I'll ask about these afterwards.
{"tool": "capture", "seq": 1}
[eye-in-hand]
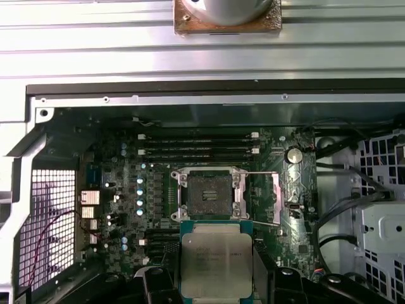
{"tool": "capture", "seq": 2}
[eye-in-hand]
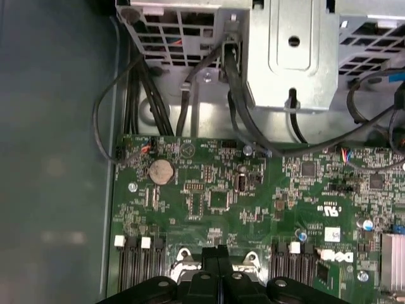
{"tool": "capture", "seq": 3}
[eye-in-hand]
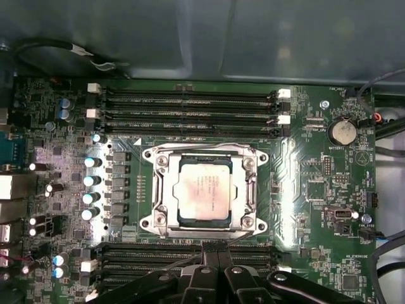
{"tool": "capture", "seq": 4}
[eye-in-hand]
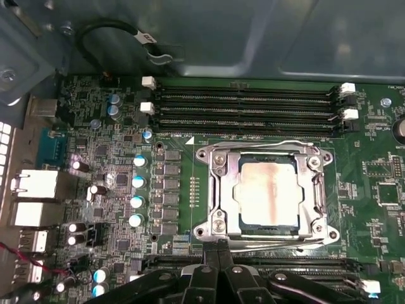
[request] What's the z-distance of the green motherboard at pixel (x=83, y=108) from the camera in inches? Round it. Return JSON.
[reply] {"result_in": 8}
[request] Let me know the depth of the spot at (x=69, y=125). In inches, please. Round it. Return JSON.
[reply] {"result_in": 7}
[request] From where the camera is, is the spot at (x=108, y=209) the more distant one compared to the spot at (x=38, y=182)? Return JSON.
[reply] {"result": true}
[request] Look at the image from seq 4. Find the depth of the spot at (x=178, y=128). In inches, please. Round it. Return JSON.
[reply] {"result_in": 7}
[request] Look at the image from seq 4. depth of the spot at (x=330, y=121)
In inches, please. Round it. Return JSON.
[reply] {"result_in": 7}
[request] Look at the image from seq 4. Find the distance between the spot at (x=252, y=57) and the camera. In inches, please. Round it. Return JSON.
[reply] {"result_in": 7}
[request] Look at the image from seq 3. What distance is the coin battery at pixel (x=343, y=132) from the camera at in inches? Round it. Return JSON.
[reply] {"result_in": 8}
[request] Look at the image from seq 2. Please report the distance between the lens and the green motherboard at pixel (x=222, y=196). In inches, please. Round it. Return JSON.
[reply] {"result_in": 8}
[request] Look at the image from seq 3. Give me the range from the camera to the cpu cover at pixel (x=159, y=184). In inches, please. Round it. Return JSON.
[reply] {"result_in": 8}
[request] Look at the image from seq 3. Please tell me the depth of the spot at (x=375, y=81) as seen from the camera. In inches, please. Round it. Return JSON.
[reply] {"result_in": 7}
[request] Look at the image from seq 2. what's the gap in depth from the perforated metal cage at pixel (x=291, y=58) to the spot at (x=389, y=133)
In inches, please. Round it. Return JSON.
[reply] {"result_in": 3}
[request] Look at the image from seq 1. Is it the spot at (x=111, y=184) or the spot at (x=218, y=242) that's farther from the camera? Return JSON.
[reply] {"result": "spot at (x=111, y=184)"}
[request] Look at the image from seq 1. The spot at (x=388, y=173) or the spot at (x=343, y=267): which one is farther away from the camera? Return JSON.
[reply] {"result": "spot at (x=343, y=267)"}
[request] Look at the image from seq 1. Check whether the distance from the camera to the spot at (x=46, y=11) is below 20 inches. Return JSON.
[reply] {"result": true}
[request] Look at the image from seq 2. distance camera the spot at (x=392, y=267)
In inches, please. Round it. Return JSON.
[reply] {"result_in": 8}
